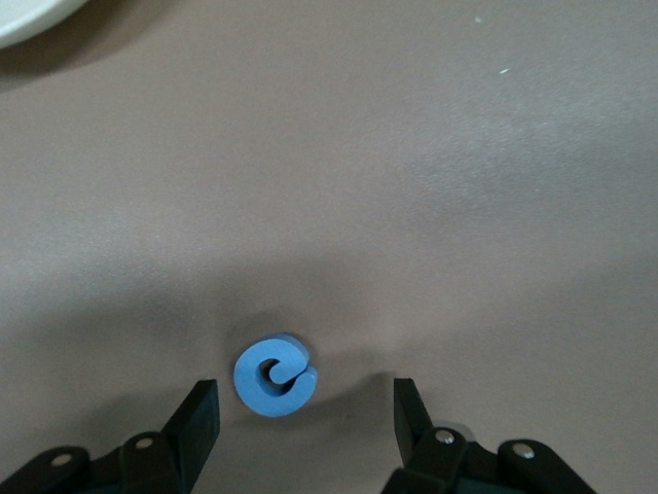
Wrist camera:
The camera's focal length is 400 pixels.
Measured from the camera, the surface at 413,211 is 16.1cm away.
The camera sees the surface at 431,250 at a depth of 16.1cm.
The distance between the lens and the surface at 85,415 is 17.1cm.
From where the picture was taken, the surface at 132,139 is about 16.4cm away.
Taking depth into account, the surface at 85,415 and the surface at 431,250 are 16.4cm apart.
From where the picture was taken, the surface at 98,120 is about 16.4cm away.
